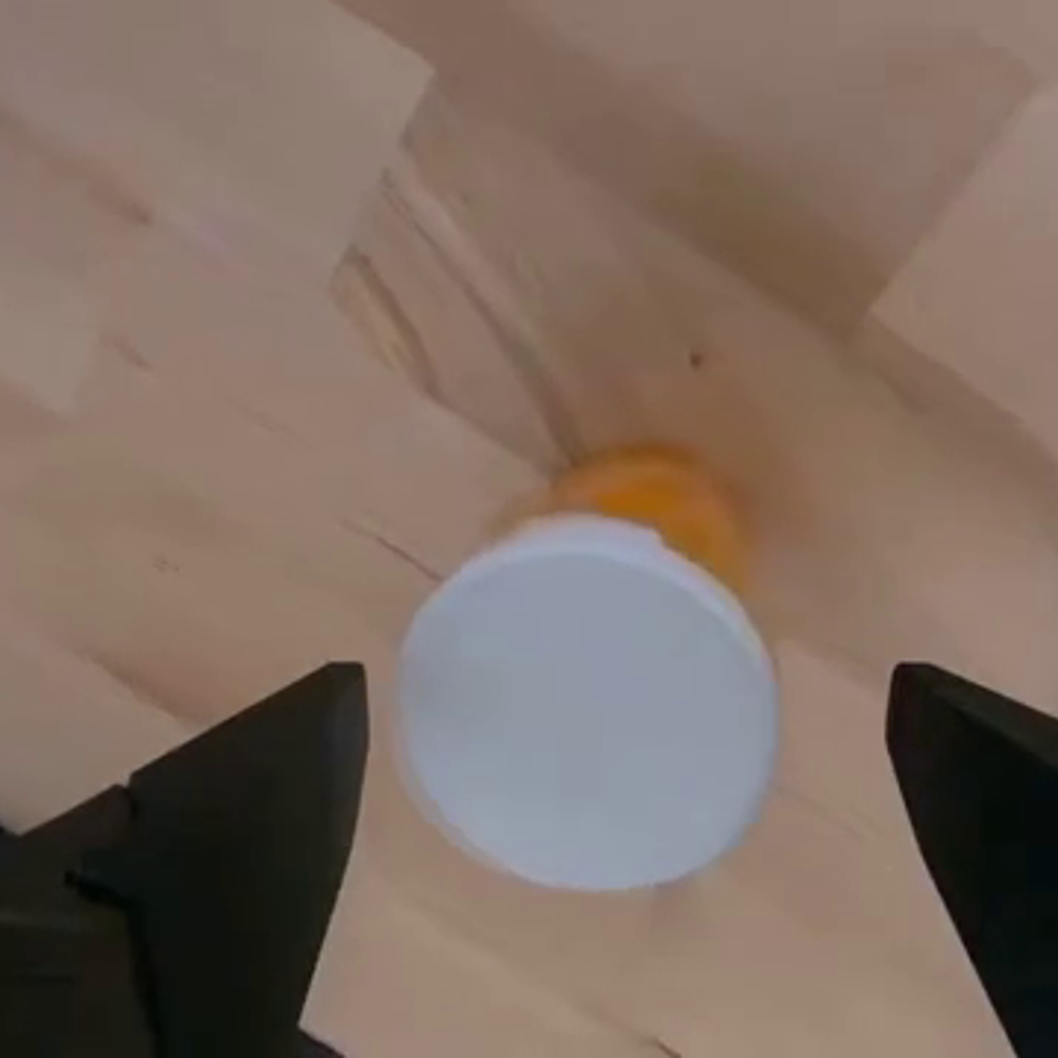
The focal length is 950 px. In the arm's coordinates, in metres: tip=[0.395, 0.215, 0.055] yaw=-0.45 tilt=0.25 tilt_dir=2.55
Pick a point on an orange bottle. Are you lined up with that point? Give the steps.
Orange bottle: pixel (586, 700)
Going straight down, the gripper lands at: (640, 699)
Gap right in the picture: about -0.006 m
Gap up in the picture: about 0.001 m
Picture right, in the arm's axes = (cos(yaw), sin(yaw)) = (cos(-0.45), sin(-0.45)) = (0.900, -0.435)
Picture up, in the arm's axes = (-sin(yaw), cos(yaw)) = (0.435, 0.900)
Move = gap right * picture right + gap up * picture up = -0.006 * (0.900, -0.435) + 0.001 * (0.435, 0.900) = (-0.005, 0.004) m
Goal = tip + move = (0.395, 0.215) + (-0.005, 0.004) = (0.390, 0.219) m
Distance to move = sqrt((-0.005)^2 + 0.004^2) = 0.006 m
Lined up (within 0.02 m)? 0.006 < 0.02, so yes
